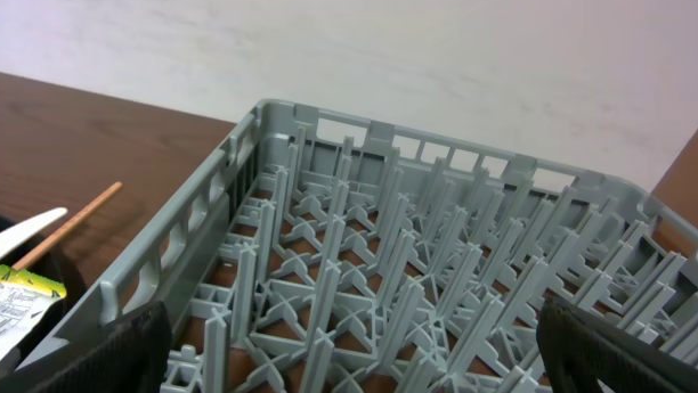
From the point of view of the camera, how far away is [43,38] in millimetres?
548

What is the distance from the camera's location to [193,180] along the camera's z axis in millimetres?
255

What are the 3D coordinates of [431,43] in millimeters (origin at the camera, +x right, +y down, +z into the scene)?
(120, -222, 537)

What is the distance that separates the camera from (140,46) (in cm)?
54.8

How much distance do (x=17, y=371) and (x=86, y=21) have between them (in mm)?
640

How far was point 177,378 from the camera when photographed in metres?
0.227

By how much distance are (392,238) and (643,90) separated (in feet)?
1.641

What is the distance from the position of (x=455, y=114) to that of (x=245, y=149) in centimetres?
34.8

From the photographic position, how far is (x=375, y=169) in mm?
478

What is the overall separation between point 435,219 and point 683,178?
485 mm

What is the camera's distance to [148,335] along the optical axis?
0.084m

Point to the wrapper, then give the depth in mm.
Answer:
(15, 305), 222 mm

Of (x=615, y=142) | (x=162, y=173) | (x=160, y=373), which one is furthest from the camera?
(x=615, y=142)

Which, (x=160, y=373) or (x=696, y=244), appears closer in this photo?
(x=160, y=373)

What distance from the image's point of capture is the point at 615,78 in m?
0.549

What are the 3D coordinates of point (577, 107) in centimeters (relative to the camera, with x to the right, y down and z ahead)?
(35.6, -13.8, 57.2)

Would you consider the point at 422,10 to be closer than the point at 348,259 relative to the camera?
No

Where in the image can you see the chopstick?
(66,224)

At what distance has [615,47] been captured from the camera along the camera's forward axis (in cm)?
52.9
